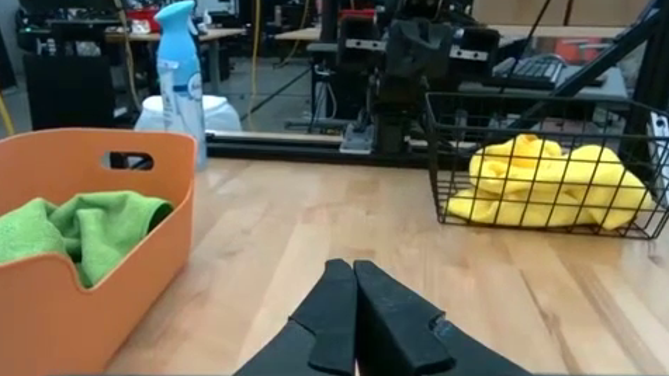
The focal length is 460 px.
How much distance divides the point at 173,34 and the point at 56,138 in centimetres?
26.7

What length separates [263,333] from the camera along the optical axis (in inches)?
13.98

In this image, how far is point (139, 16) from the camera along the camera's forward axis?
16.181 feet

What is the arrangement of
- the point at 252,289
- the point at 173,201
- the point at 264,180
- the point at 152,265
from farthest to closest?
the point at 264,180 > the point at 173,201 > the point at 252,289 > the point at 152,265

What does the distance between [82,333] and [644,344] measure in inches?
16.09

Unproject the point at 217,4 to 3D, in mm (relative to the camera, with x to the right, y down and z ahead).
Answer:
(-1322, -2047, 5121)

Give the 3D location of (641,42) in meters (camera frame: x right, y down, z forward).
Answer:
(0.439, -0.208, 0.684)

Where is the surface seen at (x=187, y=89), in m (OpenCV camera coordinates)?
(-0.220, -0.148, 0.677)

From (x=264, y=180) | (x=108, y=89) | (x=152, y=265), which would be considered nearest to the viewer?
(x=152, y=265)

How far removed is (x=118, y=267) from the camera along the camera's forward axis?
0.298 metres

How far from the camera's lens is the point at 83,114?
15.176 feet

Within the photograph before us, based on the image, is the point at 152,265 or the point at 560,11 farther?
the point at 560,11

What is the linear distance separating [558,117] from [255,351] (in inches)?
26.62

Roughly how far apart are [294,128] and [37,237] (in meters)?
4.733

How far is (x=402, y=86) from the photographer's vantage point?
0.709 metres

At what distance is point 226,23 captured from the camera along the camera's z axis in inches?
201.04

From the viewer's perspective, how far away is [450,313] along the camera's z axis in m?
0.389

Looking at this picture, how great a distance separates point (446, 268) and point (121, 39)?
546.3 cm

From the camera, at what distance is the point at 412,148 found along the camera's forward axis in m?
0.798

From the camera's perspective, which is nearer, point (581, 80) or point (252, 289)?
point (252, 289)

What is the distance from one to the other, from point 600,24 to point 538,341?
7.824ft

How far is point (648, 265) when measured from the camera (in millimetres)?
478

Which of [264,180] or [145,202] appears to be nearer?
[145,202]
